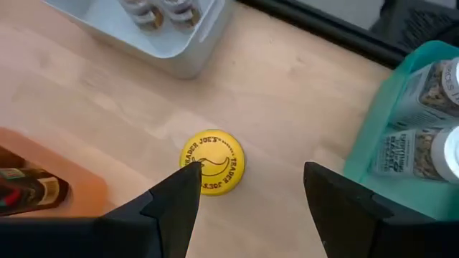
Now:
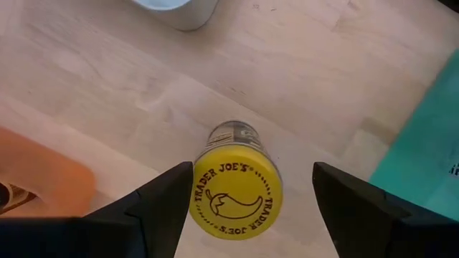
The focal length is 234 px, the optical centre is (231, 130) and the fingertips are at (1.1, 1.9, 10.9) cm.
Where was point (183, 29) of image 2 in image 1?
[183, 78]
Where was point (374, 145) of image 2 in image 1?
[332, 158]
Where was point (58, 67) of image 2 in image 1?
[94, 106]
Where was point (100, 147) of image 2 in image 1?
[115, 163]
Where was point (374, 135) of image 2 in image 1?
[330, 150]
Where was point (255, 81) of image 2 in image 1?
[236, 113]
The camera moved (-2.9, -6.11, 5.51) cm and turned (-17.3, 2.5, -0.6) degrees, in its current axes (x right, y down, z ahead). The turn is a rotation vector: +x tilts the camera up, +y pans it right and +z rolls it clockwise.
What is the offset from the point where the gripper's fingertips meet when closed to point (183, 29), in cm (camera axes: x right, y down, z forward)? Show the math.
Match in image 1: (183, 78)
Lens distortion: small
Corrected for the turn = (183, 78) rotated by (17.3, -2.5, 0.6) degrees = (166, -6)
Shift in y = -6 − 29 = -35 px
Pixels from centre = -6 − 130 = -136 px
Depth = (focal length × move down − pixels from centre × move ahead) / shift = (234 × (-6.11) − (-136) × 5.51) / (-35) = (-1429.74 − (-749.36)) / (-35) = -680.38 / (-35) = 19.4 cm
Right of the camera = (x − centre x) × depth / focal length = (183 − 231) × 19.4 / 234 = -4.0 cm
Down from the camera = (y − centre y) × depth / focal length = (29 − 130) × 19.4 / 234 = -8.4 cm
Offset = (right, down, depth) − fingertips = (-4.0, -8.4, 19.4) − (1.1, 1.9, 10.9) = (-5.1, -10.3, 8.5) cm
Is that point where the fingertips would close? no
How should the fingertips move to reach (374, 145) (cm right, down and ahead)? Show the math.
Match in image 1: (332, 158)
Lens distortion: small
Corrected for the turn = (332, 158) rotated by (17.3, -2.5, 0.6) degrees = (321, 88)
Shift in y = 88 − 145 = -57 px
Pixels from centre = 88 − 130 = -42 px
Depth = (focal length × move down − pixels from centre × move ahead) / shift = (234 × (-6.11) − (-42) × 5.51) / (-57) = (-1429.74 − (-231.42)) / (-57) = -1198.32 / (-57) = 21.0 cm
Right of the camera = (x − centre x) × depth / focal length = (374 − 231) × 21.0 / 234 = 12.8 cm
Down from the camera = (y − centre y) × depth / focal length = (145 − 130) × 21.0 / 234 = 1.3 cm
Offset = (right, down, depth) − fingertips = (12.8, 1.3, 21.0) − (1.1, 1.9, 10.9) = (11.7, -0.6, 10.1) cm
Is that point where the fingertips would close? no
